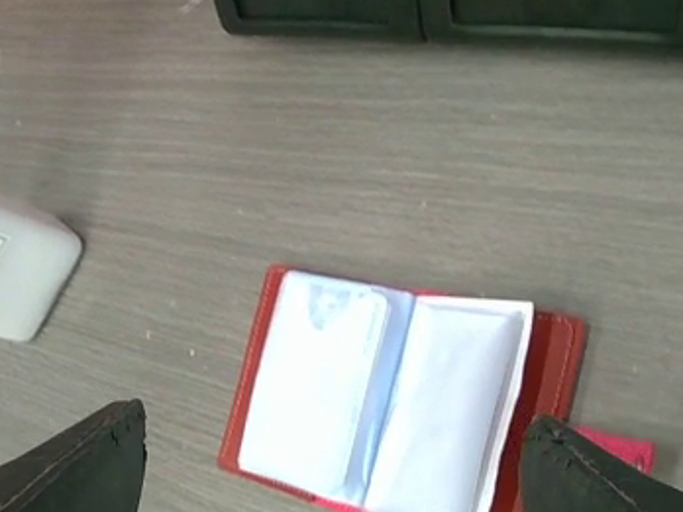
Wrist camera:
To slide the red card holder at (556, 350) to the horizontal centre of the photo, which way should it move, left or right?

Left.

If a hook dragged the red card holder at (556, 350) horizontally until it reached the nearer side edge of the picture, would it move left or right?

Right.

